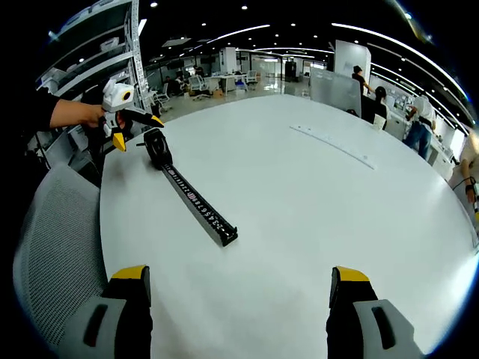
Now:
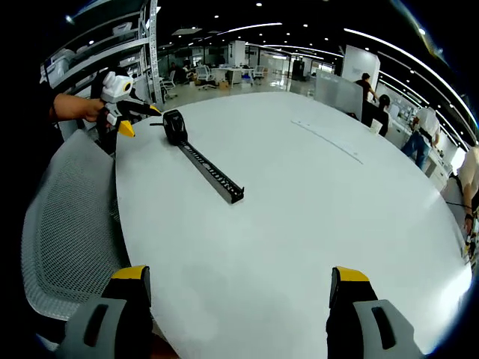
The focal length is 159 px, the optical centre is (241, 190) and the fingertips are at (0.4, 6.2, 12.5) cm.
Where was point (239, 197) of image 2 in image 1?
[232, 238]
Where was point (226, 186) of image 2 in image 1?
[215, 224]
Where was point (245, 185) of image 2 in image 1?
[238, 220]
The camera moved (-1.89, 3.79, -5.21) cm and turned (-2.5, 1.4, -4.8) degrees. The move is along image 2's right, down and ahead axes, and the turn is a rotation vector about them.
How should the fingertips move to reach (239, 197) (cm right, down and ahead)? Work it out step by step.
In image 1: (232, 238)
Lens distortion: small
Corrected for the turn = (232, 238) rotated by (2.5, -1.4, 4.8) degrees = (225, 230)
Parallax in y = 230 - 197 = 33 px
Pixels from centre = 230 - 190 = 40 px
Depth = (focal length * move down - pixels from centre * move ahead) / parallax = (159 * 3.79 - 40 * (-5.21)) / 33 = (602.61 - (-208.4)) / 33 = 811.01 / 33 = 24.6 cm
Right of the camera = (x - centre x) * depth / focal length = (239 - 241) * 24.6 / 159 = -0.3 cm
Down from the camera = (y - centre y) * depth / focal length = (197 - 190) * 24.6 / 159 = 1.1 cm
Offset = (right, down, depth) - fingertips = (-0.3, 1.1, 24.6) - (0.4, 6.2, 12.5) = (-0.7, -5.1, 12.1) cm
Is that point where the fingertips would close? no
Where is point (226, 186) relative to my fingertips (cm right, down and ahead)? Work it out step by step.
In image 1: (215, 224)
Lens distortion: small
Corrected for the turn = (215, 224) rotated by (2.5, -1.4, 4.8) degrees = (209, 215)
Parallax in y = 215 - 186 = 29 px
Pixels from centre = 215 - 190 = 25 px
Depth = (focal length * move down - pixels from centre * move ahead) / parallax = (159 * 3.79 - 25 * (-5.21)) / 29 = (602.61 - (-130.25)) / 29 = 732.86 / 29 = 25.3 cm
Right of the camera = (x - centre x) * depth / focal length = (226 - 241) * 25.3 / 159 = -2.4 cm
Down from the camera = (y - centre y) * depth / focal length = (186 - 190) * 25.3 / 159 = -0.6 cm
Offset = (right, down, depth) - fingertips = (-2.4, -0.6, 25.3) - (0.4, 6.2, 12.5) = (-2.8, -6.8, 12.8) cm
Is that point where the fingertips would close? no
